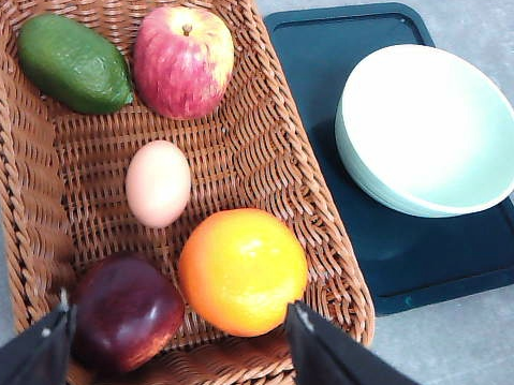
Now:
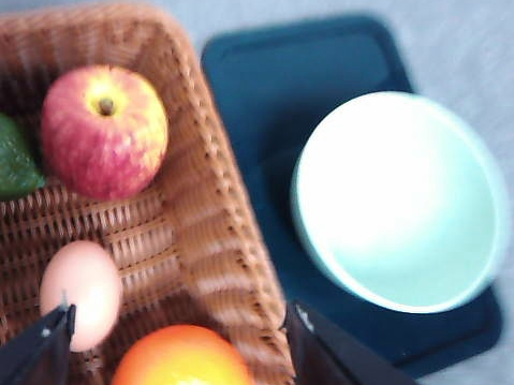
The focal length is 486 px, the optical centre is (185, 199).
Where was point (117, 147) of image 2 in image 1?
[196, 54]
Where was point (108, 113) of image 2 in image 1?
[189, 32]
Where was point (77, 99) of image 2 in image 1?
[165, 21]
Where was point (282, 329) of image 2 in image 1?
[331, 210]
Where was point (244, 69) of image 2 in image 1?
[293, 39]
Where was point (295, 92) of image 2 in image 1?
[338, 60]
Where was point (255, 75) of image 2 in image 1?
[303, 45]
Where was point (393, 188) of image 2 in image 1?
[427, 136]
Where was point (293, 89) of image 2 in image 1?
[336, 57]
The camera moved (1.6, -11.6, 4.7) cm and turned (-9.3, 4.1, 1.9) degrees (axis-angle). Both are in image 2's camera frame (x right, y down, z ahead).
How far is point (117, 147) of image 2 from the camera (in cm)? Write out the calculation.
Match in image 1: (196, 54)
Lens distortion: small
Without the rotation = (196, 54) rotated by (9.3, -4.1, -1.9) degrees = (154, -37)
Parallax in y = -37 - 147 = -184 px
Pixels from centre = -37 - 199 = -236 px
Depth = (focal length · move down - pixels from centre · move ahead) / parallax = (486 · (-11.6) - (-236) · 4.7) / (-184) = (-5637.6 - (-1109.2)) / (-184) = -4528.4 / (-184) = 24.6 cm
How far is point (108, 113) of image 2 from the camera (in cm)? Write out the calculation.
Match in image 1: (189, 32)
Lens distortion: small
Without the rotation = (189, 32) rotated by (9.3, -4.1, -1.9) degrees = (146, -62)
Parallax in y = -62 - 113 = -175 px
Pixels from centre = -62 - 199 = -261 px
Depth = (focal length · move down - pixels from centre · move ahead) / parallax = (486 · (-11.6) - (-261) · 4.7) / (-175) = (-5637.6 - (-1226.7)) / (-175) = -4410.9 / (-175) = 25.2 cm
